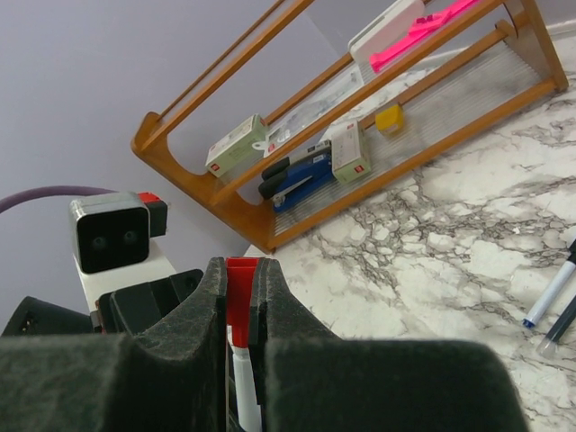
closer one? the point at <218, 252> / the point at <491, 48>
Of the point at <218, 252> and the point at <491, 48>, the one in front from the camera's view is the point at <491, 48>.
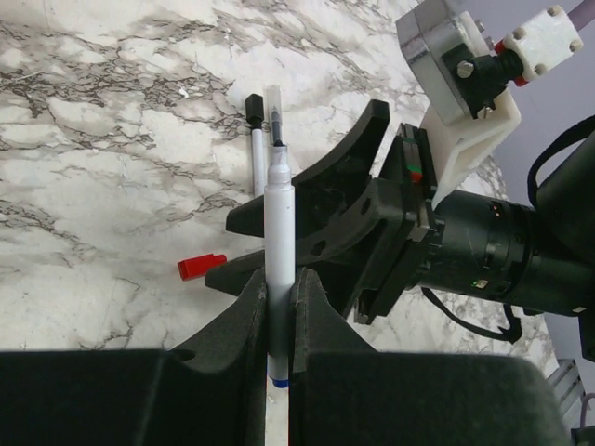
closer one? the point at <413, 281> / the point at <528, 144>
Of the point at <413, 281> and the point at <528, 144>, the one in front from the camera's view is the point at <413, 281>.
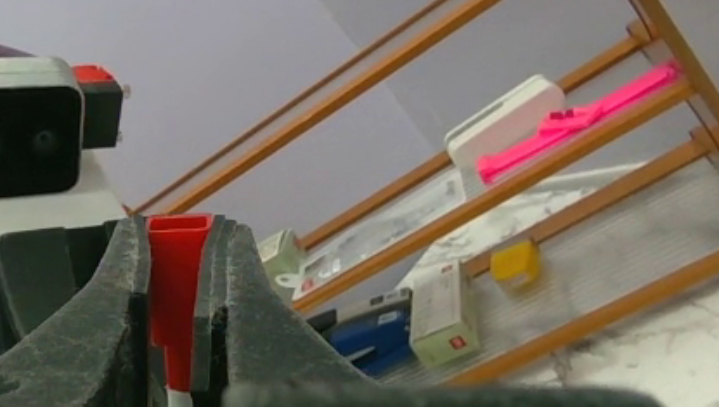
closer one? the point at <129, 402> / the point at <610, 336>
Of the point at <129, 402> and the point at <610, 336>, the one in front from the camera's view is the point at <129, 402>.
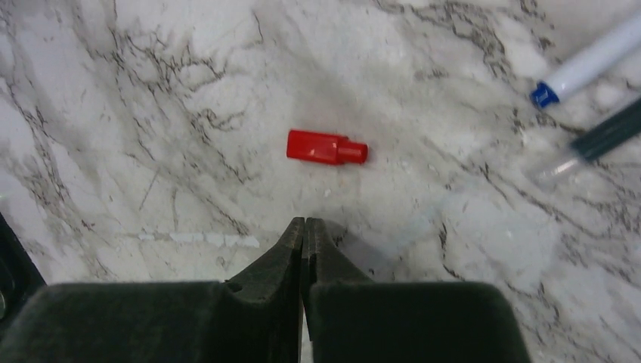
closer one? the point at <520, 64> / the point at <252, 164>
Of the point at <520, 64> and the point at <252, 164>, the one in front from the camera's view is the point at <520, 64>.
